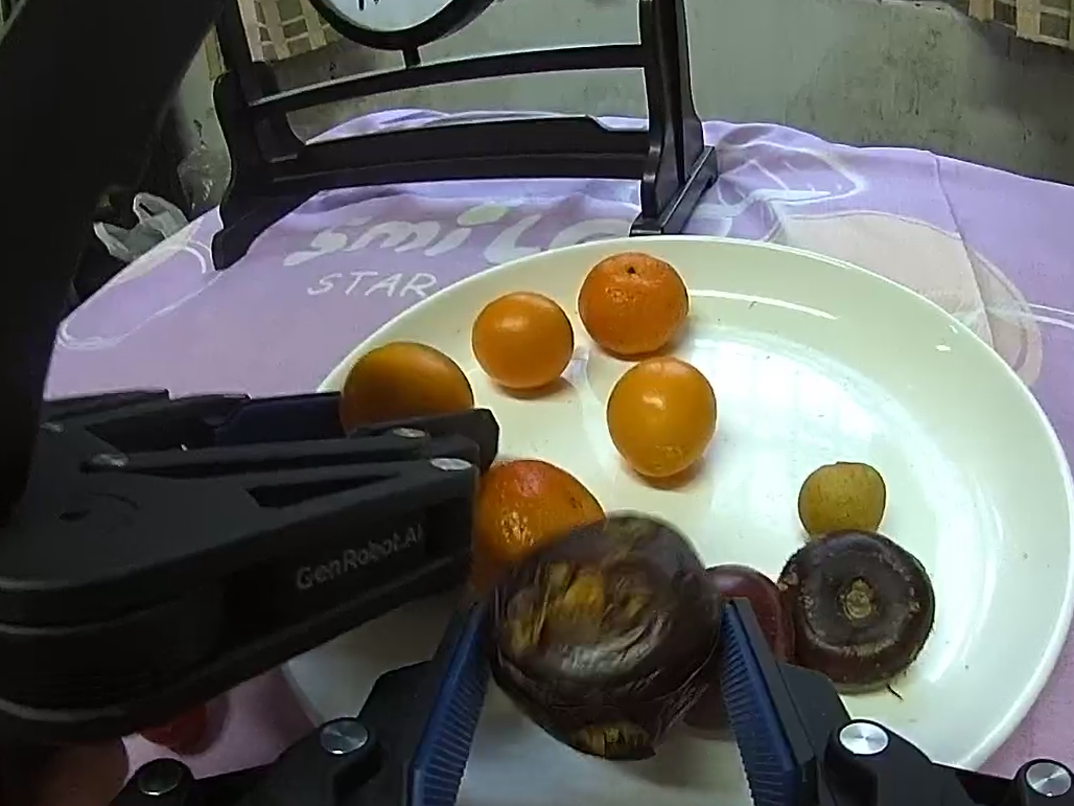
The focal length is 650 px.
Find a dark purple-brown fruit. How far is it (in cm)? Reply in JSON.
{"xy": [605, 625], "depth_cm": 10.3}
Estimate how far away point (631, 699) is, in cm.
9.6
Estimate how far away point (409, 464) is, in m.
0.103
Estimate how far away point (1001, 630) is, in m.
0.142
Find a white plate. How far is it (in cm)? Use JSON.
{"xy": [825, 361], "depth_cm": 24.5}
